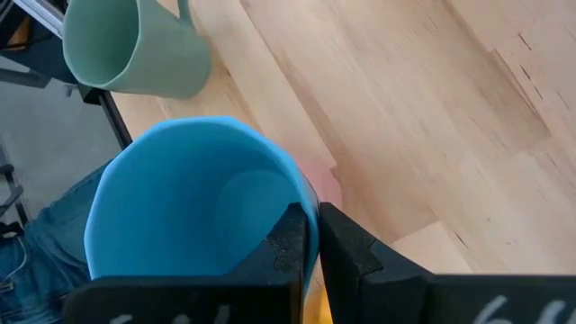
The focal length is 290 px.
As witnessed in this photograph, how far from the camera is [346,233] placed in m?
0.079

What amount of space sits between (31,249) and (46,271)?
0.171 ft

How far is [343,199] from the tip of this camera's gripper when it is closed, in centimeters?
15.1

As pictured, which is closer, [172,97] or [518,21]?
[518,21]

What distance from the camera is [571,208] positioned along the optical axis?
0.647 feet

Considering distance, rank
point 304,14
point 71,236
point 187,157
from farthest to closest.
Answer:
point 71,236 > point 304,14 > point 187,157

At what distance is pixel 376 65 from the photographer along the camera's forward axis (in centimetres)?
24.0

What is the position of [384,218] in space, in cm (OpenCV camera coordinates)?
(8.2, 4.5, 24.2)

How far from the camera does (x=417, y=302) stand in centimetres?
4.1

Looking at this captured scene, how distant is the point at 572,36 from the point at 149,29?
295 millimetres

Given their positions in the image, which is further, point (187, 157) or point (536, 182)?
point (536, 182)

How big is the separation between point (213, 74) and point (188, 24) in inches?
1.97

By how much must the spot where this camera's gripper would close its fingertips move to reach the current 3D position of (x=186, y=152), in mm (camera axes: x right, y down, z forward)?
(-54, -24, 19)

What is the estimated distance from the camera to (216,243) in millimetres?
167

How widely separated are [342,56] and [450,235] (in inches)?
6.68

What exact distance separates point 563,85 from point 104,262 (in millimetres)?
286

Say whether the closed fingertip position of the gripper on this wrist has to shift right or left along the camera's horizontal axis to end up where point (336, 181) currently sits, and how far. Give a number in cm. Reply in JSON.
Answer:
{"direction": "right", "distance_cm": 3.4}

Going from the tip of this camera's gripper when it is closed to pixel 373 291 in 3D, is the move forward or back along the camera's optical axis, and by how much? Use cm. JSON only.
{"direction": "back", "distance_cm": 5.3}

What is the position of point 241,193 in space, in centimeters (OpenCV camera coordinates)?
(-2.6, 1.8, 17.4)

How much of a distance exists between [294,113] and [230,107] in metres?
0.069

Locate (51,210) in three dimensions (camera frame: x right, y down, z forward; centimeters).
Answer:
(-40.5, 8.0, 49.8)

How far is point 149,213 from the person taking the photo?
13.3 centimetres

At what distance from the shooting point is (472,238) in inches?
8.62

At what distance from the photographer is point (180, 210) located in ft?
0.489

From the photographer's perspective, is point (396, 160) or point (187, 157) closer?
point (187, 157)

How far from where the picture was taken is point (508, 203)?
210 millimetres

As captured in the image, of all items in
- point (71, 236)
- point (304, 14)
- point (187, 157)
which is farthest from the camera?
point (71, 236)
